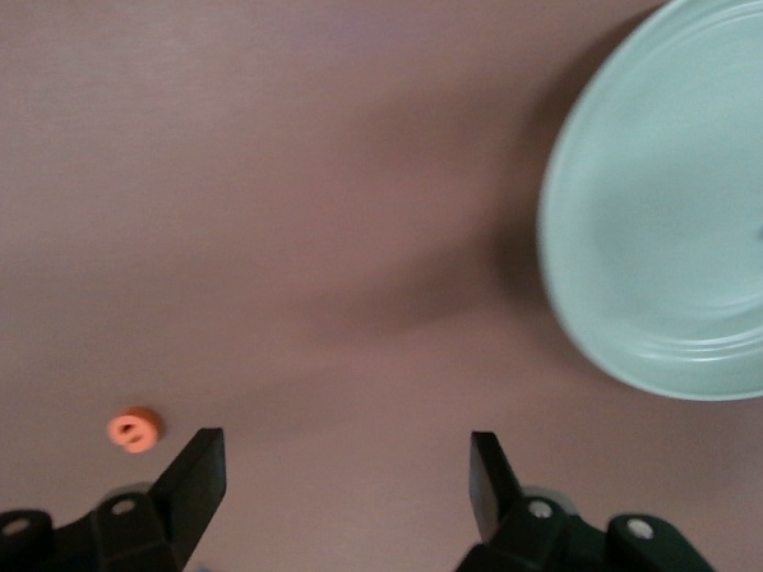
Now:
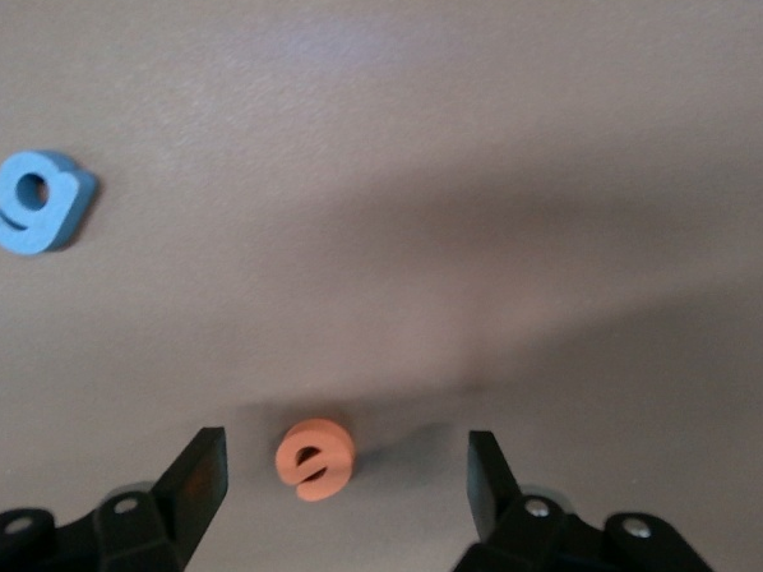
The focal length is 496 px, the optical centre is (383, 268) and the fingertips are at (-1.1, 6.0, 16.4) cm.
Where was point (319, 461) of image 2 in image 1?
[135, 432]
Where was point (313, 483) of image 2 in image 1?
[133, 443]
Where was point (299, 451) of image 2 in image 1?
[121, 426]
